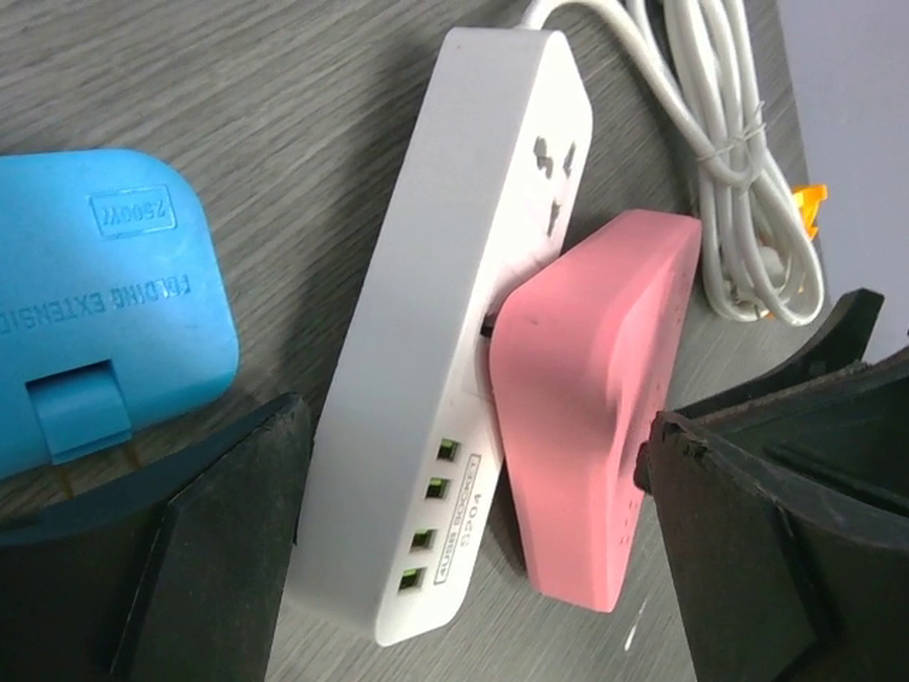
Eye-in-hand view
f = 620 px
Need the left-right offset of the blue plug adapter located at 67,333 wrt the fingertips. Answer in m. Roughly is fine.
Left 0.08 m
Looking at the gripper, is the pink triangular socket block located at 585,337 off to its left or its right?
Right
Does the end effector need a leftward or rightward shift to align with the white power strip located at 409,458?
Left
